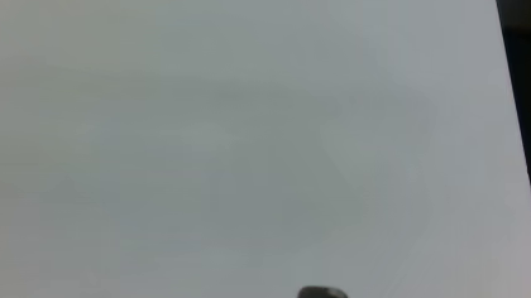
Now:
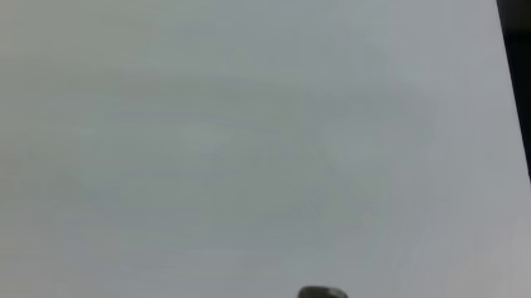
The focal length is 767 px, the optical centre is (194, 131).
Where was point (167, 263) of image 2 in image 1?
[166, 263]
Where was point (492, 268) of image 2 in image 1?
[491, 268]
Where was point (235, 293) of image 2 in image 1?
[234, 293]
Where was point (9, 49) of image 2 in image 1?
[9, 50]
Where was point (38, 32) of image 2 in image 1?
[38, 32]
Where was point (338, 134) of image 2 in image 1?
[337, 134]
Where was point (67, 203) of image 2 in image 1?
[67, 204]
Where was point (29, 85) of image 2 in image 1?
[29, 85]
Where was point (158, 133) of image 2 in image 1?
[158, 133]
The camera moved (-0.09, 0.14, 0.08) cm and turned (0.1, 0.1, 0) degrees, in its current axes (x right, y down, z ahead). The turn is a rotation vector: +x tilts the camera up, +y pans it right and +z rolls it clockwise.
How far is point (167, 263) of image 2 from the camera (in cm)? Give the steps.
Same point in image 1: (166, 263)
Lens distortion: small
With the camera's turn undone = (166, 263) rotated by (-0.1, -0.1, 0) degrees = (165, 264)
Parallax in x = 165 - 167 = -2 px, too small to triangulate
Depth ≈ 48.1 cm
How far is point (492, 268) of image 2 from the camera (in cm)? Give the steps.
Same point in image 1: (491, 268)
Lens distortion: small
With the camera's turn undone = (491, 268) rotated by (-0.1, -0.1, 0) degrees = (490, 269)
Parallax in x = 490 - 492 = -2 px, too small to triangulate
Depth ≈ 49.3 cm
